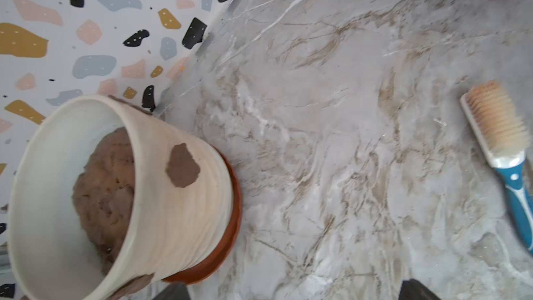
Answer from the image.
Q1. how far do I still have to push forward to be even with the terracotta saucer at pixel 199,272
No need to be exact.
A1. Approx. 0.17m.

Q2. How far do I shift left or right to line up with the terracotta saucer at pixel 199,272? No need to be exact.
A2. Around 0.15m to the left.

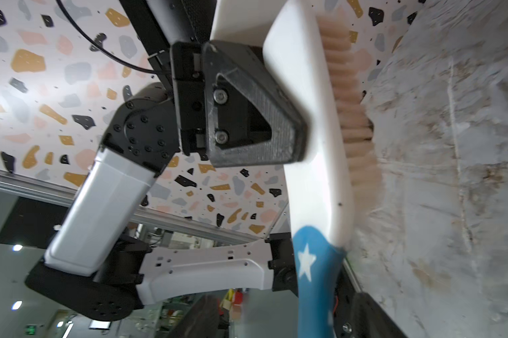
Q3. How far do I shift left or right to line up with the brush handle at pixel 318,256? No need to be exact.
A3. Around 0.01m to the right.

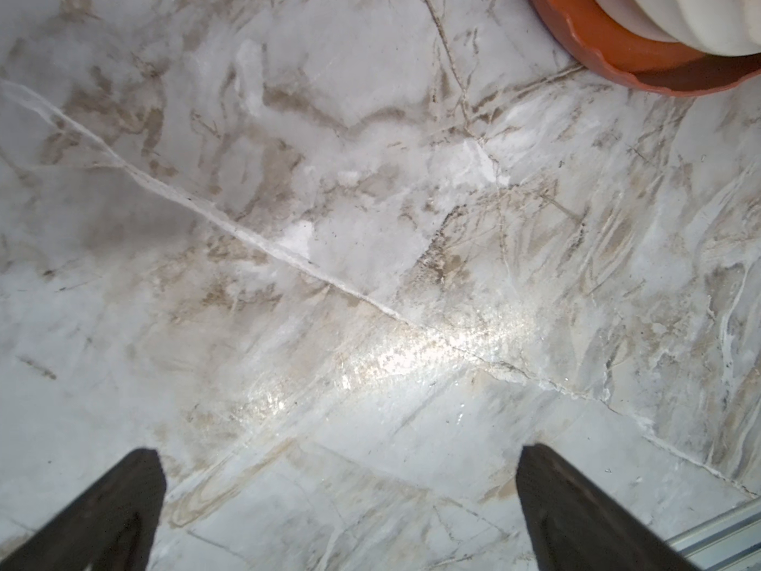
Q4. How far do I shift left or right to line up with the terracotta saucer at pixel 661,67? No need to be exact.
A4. Around 0.17m to the right.

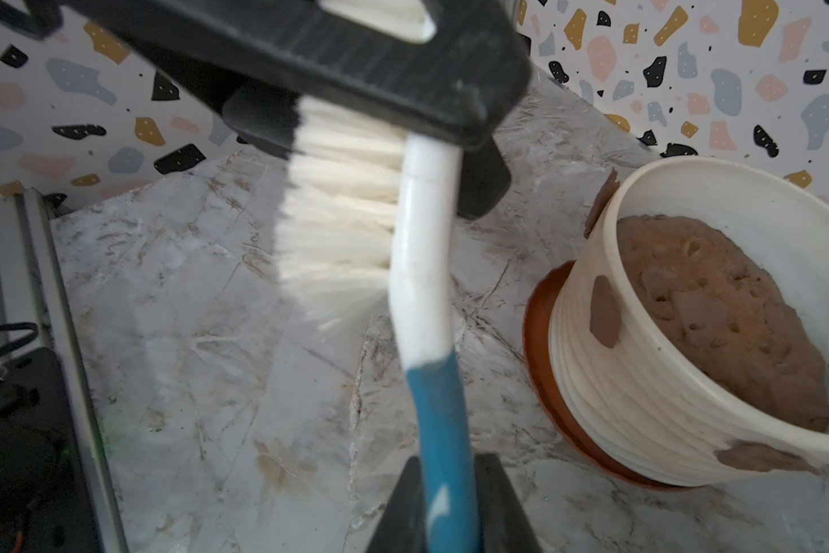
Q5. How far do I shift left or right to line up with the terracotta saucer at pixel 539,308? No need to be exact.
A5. Around 0.09m to the right.

